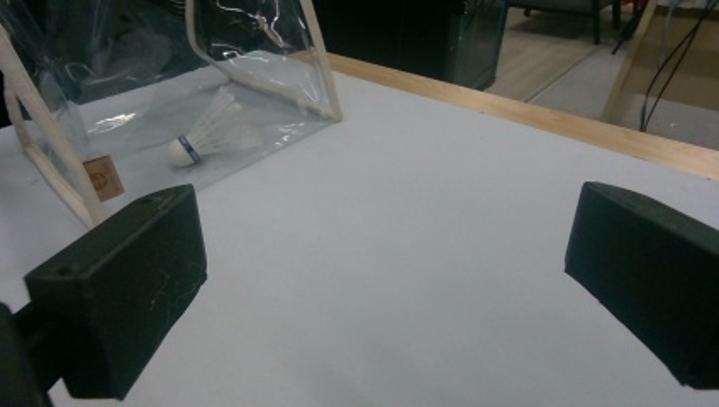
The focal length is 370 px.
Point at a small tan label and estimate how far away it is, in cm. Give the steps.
Position in the image: (102, 177)
Edge pixels: (96, 160), (113, 196)
Size in the image = √((113 − 96)² + (196 − 160)²) = 40 px
Actual size ≈ 2.7 cm
Distance from the camera = focal length × actual size ÷ size in the image = 370 × 2.7 ÷ 40 = 25.0 cm
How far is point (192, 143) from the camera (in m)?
0.341
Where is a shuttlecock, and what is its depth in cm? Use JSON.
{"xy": [204, 134], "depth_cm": 34.6}
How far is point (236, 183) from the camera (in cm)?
31.8
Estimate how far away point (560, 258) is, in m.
0.242
